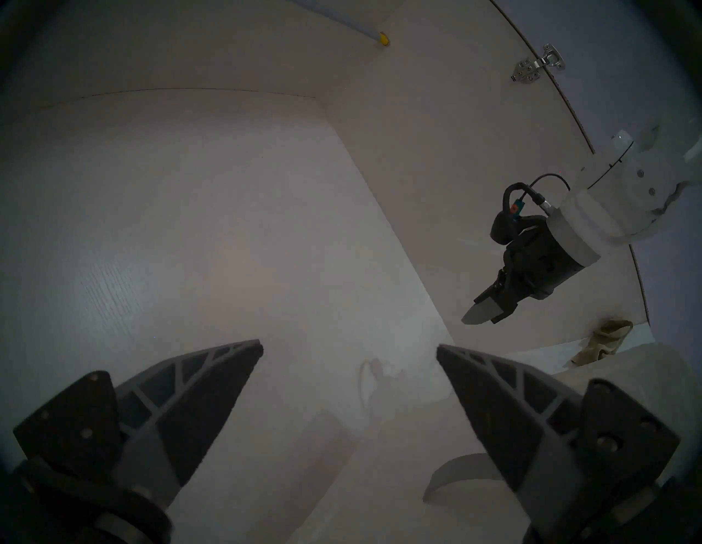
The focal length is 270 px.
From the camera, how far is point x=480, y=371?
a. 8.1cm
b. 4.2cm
a
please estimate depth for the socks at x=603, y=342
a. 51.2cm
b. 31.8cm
a
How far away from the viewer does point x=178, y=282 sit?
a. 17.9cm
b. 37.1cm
b
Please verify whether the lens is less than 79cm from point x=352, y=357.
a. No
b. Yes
b
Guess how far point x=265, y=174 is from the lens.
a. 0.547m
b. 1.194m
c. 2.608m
a
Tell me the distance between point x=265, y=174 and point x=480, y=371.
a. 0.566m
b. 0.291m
a
